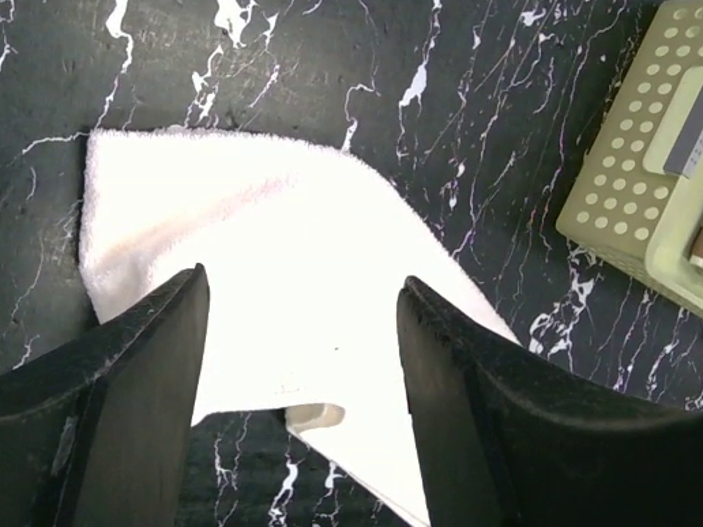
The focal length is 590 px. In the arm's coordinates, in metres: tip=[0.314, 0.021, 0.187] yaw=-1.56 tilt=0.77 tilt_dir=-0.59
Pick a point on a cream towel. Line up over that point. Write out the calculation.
Cream towel: at (286, 234)
Where the gripper would land: (152, 174)
Gap right in the picture ≈ 0.070 m
Gap up in the picture ≈ -0.041 m
Picture right, in the arm's axes = (cos(yaw), sin(yaw)) = (cos(-1.56), sin(-1.56)) = (0.011, -1.000)
Picture up, in the arm's axes = (-sin(yaw), cos(yaw)) = (1.000, 0.011)
Move = gap right · picture right + gap up · picture up = 0.070 · (0.011, -1.000) + (-0.041) · (1.000, 0.011) = (-0.040, -0.070) m
New position = tip + move = (0.314, 0.021) + (-0.040, -0.070) = (0.274, -0.049) m
Length of the move = √((-0.040)² + (-0.070)²) = 0.081 m
Lined up before the move (within 0.02 m)? 0.081 ≥ 0.02, so no
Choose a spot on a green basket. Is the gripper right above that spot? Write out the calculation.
Green basket: at (613, 200)
Where the gripper would land: (152, 174)
Gap right in the picture ≈ 0.309 m
Gap up in the picture ≈ -0.045 m
Picture right, in the arm's axes = (cos(yaw), sin(yaw)) = (cos(-1.56), sin(-1.56)) = (0.011, -1.000)
Picture up, in the arm's axes = (-sin(yaw), cos(yaw)) = (1.000, 0.011)
Move = gap right · picture right + gap up · picture up = 0.309 · (0.011, -1.000) + (-0.045) · (1.000, 0.011) = (-0.042, -0.309) m
New position = tip + move = (0.314, 0.021) + (-0.042, -0.309) = (0.272, -0.288) m
Length of the move = √((-0.042)² + (-0.309)²) = 0.312 m
Lined up (within 0.02 m)? 0.312 ≥ 0.02, so no
